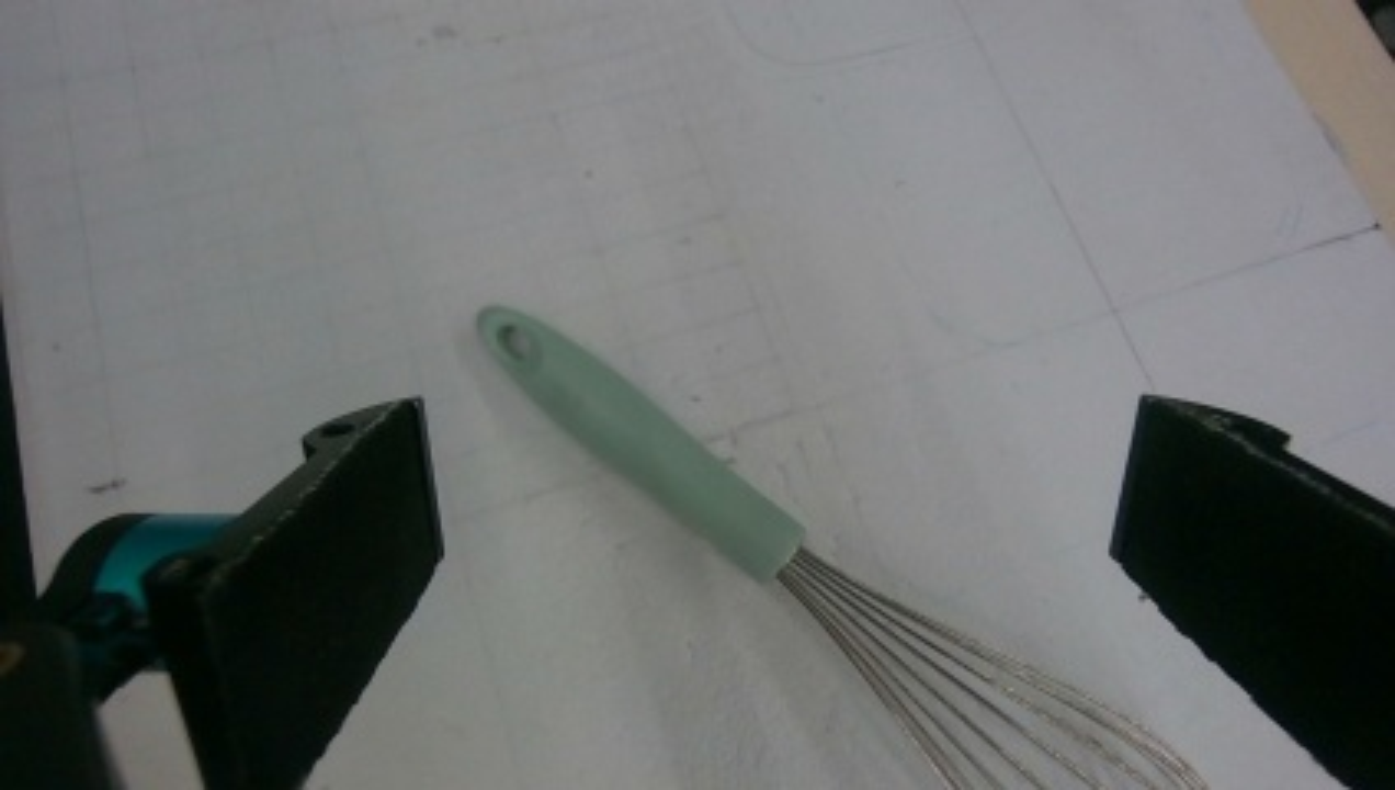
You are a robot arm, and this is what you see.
**Question:** If a scanner moves across this frame right to left, which of the mint-green handle or the whisk gets scanned earlier?
(a) the whisk
(b) the mint-green handle
**Answer:** a

**Question:** Would shifting the mint-green handle a little to the left in the picture bring it closer to the whisk there?
(a) no
(b) yes
**Answer:** a

